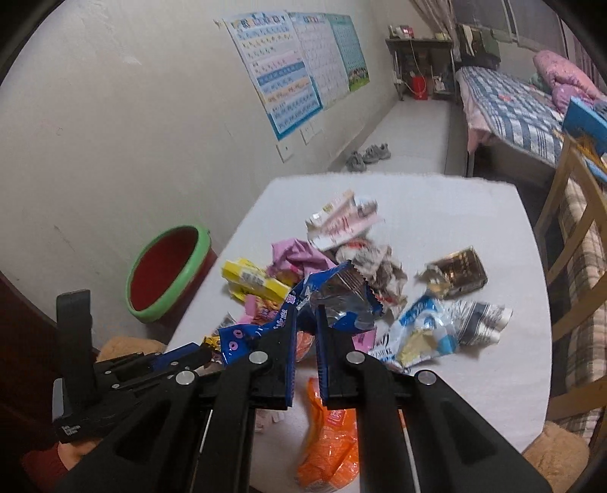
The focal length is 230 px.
**the orange wrapper @ (330, 436) vs point (342, 300), which is further away
Return JSON.**
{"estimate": "orange wrapper @ (330, 436)"}

**Where along the depth axis is the dark blue wrapper @ (338, 300), counting from the camera? Answer in centimetres. A rough figure will do. Return JSON.**
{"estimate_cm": 13}

**how far apart the dark blue wrapper @ (338, 300) and point (277, 135)
Answer in centimetres. A rough figure will do. Return JSON.**
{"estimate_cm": 90}

**distance from camera to the light blue wrapper @ (436, 330)? Answer in centimetres. A rough figure will do. Return JSON.**
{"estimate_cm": 19}

**Compared with point (208, 378), is point (305, 238) farther from the camera? Return JSON.**
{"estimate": true}

**Between point (277, 135) and point (171, 306), which is further from where the shot was taken? Return JSON.**
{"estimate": "point (277, 135)"}

**Can you tell how far point (179, 196) is from the camera? Answer in centimetres. A rough figure will do. Return JSON.**
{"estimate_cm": 61}

